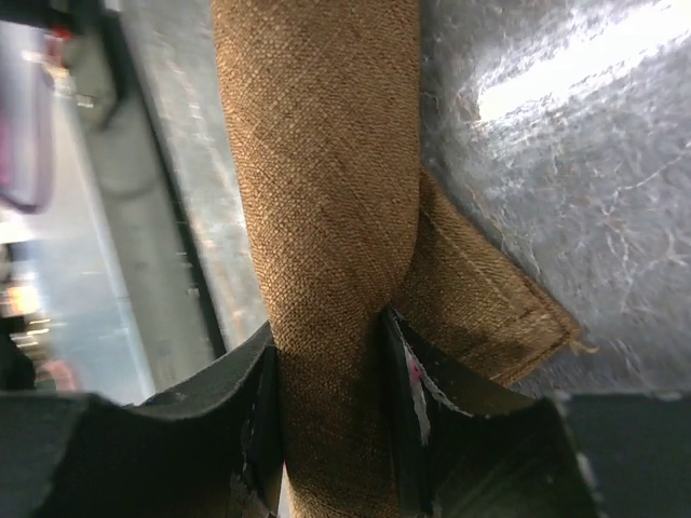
what is distance of point x=39, y=99 to the camera
Measure in cm. Number only. 40.2
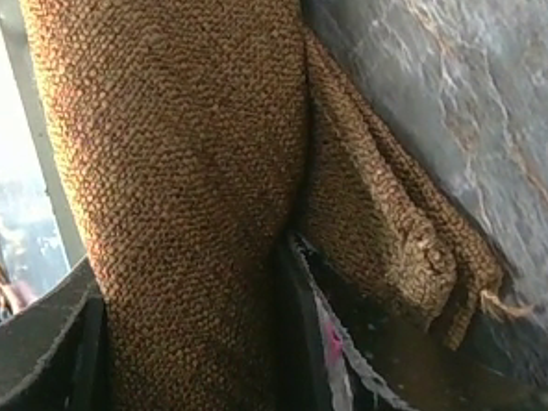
what is distance of point x=402, y=369 to the camera
Measure in cm. Number only. 8.2
